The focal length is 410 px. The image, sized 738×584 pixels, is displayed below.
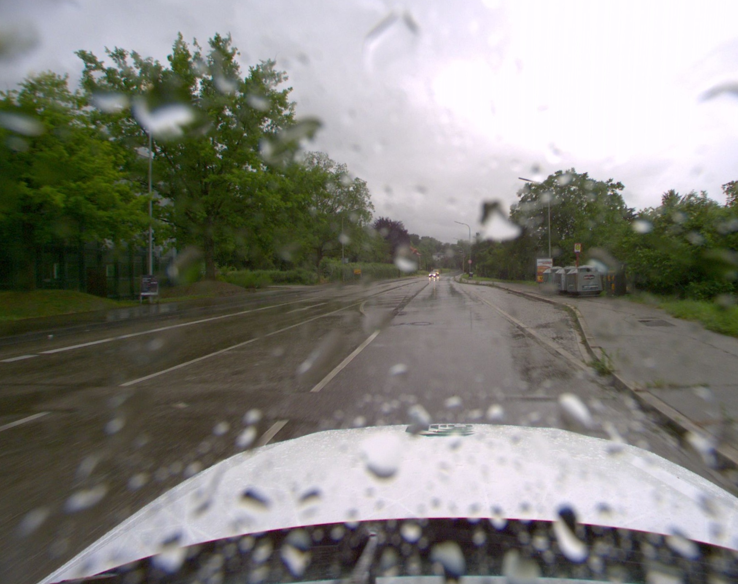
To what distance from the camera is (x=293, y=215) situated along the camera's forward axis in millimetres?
29434

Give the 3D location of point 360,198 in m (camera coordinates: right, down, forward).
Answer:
(-1.00, -16.29, 72.19)

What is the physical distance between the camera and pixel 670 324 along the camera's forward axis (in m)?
8.96

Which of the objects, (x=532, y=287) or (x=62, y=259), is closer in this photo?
(x=62, y=259)

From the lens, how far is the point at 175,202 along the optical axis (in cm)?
2716

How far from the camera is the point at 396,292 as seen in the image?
28362 mm

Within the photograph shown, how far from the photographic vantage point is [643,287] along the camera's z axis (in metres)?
17.9

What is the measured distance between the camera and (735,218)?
14.4 m

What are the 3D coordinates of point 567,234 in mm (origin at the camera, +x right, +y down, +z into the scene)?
(20776, -5873, 39627)

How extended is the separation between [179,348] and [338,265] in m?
40.8

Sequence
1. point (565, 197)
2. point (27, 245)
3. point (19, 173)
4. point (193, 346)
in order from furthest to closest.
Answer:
point (565, 197)
point (27, 245)
point (19, 173)
point (193, 346)

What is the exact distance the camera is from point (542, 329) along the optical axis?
33.4 ft

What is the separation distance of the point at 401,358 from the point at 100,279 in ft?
78.3

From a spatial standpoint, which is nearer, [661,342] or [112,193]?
[661,342]

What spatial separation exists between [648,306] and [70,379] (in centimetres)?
1572

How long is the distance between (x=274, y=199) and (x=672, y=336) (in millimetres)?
20020

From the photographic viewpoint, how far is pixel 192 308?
57.1 feet

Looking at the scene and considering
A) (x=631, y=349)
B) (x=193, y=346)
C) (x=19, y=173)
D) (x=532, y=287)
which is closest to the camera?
(x=631, y=349)

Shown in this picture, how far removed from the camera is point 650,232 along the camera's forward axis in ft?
54.7

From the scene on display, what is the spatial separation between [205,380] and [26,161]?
1566 centimetres

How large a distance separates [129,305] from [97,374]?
42.9ft

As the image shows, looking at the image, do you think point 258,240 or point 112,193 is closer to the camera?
point 112,193

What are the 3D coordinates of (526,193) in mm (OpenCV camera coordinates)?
(18027, -11004, 43599)
